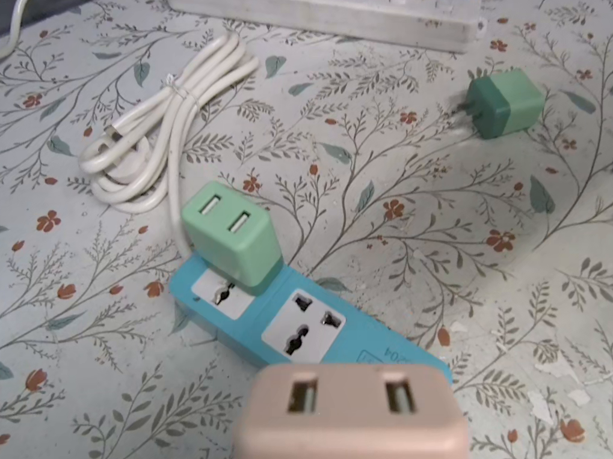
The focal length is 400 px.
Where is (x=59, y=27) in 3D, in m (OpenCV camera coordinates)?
(-0.238, -0.182, 0.444)

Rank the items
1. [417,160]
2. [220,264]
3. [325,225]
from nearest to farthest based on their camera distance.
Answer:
[220,264] < [325,225] < [417,160]

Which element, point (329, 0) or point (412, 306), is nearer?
point (412, 306)

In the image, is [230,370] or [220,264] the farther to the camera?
[230,370]

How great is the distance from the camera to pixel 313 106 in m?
0.35

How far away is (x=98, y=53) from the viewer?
16.38 inches

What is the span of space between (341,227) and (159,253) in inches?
4.89

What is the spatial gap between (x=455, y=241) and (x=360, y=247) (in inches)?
2.55

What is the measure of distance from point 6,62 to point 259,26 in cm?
23.2

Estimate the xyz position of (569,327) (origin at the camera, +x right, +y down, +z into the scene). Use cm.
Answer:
(15.9, 5.5, 22.5)

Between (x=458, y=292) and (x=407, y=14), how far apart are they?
24.4cm

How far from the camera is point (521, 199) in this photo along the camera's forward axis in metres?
0.28

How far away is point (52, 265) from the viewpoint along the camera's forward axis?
287mm

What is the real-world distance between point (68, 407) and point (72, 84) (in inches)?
10.77

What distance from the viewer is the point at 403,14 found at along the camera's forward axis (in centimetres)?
36.7

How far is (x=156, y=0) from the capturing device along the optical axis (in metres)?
0.46

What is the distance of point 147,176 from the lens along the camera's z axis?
293 mm

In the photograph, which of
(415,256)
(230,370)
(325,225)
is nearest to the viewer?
(230,370)

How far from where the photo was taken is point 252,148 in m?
0.33

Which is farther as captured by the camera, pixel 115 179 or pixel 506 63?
pixel 506 63

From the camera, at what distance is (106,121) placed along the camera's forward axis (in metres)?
0.36

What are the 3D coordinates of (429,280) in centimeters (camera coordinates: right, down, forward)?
(8.0, 3.2, 25.3)

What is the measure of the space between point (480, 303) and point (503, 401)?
0.06 meters
